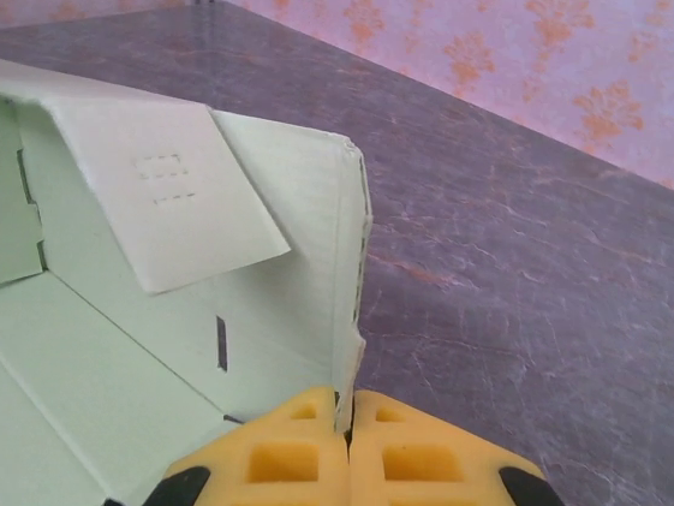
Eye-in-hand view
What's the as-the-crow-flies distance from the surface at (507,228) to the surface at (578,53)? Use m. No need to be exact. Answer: roughly 0.20m
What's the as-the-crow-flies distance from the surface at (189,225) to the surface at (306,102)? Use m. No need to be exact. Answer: roughly 0.36m
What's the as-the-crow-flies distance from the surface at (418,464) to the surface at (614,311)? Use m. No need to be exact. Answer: roughly 0.24m
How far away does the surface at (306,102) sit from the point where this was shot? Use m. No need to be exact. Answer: Maybe 0.43m.
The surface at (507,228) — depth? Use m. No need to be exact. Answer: The depth is 0.31m.
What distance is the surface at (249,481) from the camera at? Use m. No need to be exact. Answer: Somewhere near 0.07m.
